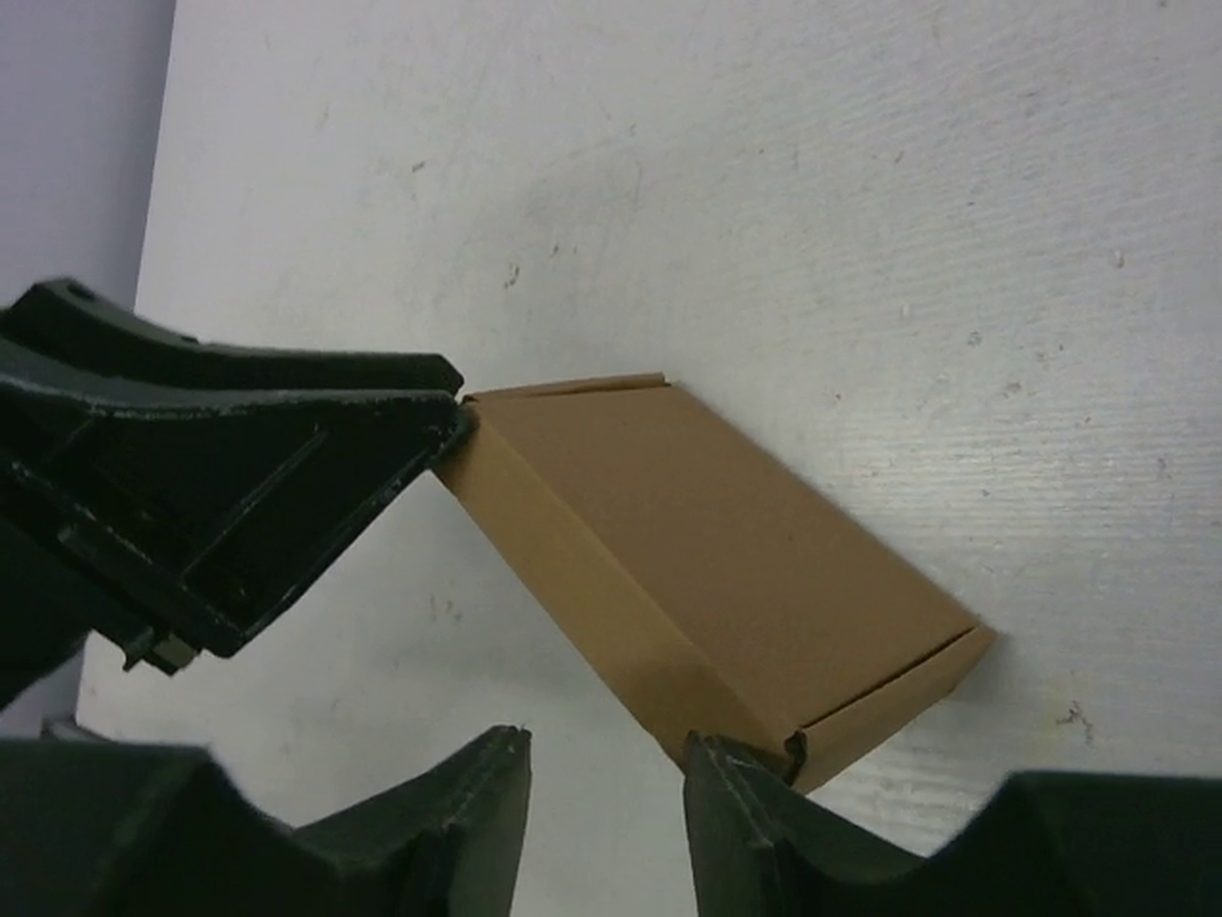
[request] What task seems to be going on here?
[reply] Two grippers seem to be handling a cardboard box together.
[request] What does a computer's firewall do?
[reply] It controls network traffic and blocks connections that aren't allowed.
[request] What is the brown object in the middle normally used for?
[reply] It is normally used for packing, storing or shipping things.
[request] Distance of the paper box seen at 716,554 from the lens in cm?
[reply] 17.8
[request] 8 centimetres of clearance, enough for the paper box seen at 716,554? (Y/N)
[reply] N
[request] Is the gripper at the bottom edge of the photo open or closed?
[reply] The gripper at the bottom edge is open.
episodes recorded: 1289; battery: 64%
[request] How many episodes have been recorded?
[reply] 1289 episodes
